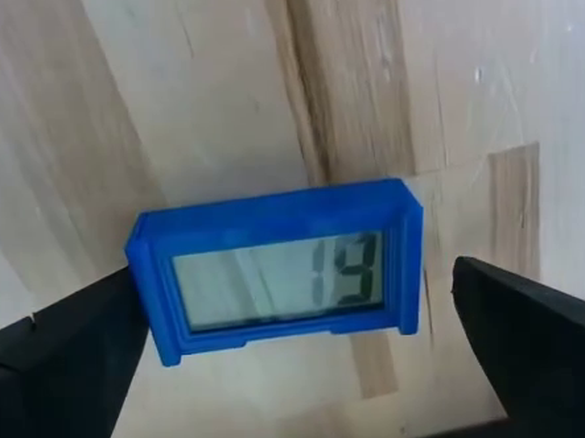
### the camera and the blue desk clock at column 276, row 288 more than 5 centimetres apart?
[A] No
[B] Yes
[B] Yes

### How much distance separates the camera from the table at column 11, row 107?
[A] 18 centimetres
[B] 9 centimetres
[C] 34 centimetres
[B] 9 centimetres

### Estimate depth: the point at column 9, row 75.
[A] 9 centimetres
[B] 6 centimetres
[A] 9 centimetres

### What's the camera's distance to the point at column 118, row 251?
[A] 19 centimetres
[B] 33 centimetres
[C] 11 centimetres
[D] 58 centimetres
[C] 11 centimetres

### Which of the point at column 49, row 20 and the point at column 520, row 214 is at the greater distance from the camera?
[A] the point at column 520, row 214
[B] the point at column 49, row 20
[A] the point at column 520, row 214

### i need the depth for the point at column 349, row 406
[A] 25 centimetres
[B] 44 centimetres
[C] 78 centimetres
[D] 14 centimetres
[D] 14 centimetres

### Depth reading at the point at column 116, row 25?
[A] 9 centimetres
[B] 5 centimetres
[A] 9 centimetres

